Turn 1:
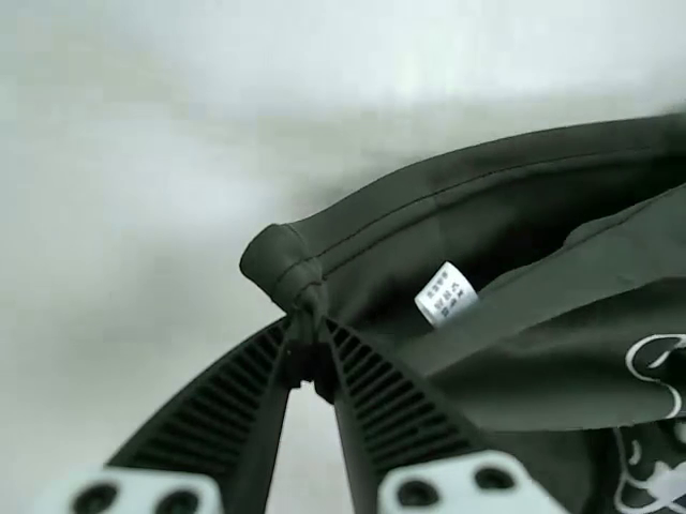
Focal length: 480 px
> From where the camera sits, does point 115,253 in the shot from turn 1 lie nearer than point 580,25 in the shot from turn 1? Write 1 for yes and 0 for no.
0
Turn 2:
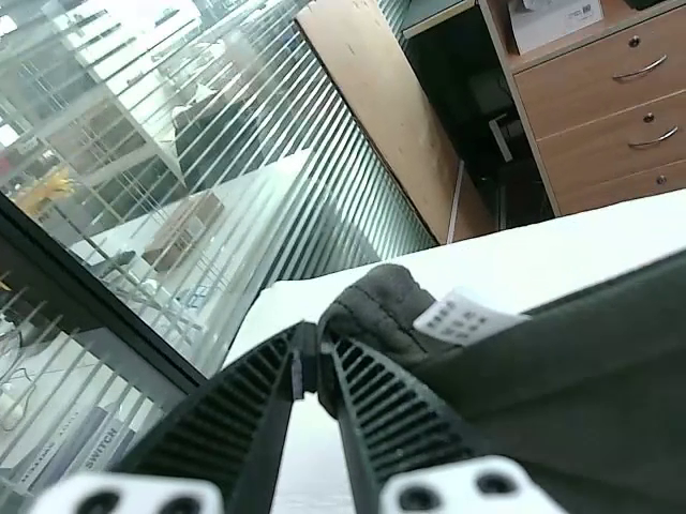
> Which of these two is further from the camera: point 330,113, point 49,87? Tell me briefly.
Point 330,113 sits farther back.
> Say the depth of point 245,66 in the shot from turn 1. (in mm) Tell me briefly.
That's 202 millimeters.
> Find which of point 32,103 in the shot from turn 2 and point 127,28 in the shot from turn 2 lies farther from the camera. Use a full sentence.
Point 127,28 in the shot from turn 2 is the farther one.
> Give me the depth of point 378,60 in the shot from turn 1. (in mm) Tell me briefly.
It's roughly 198 millimeters from the lens.
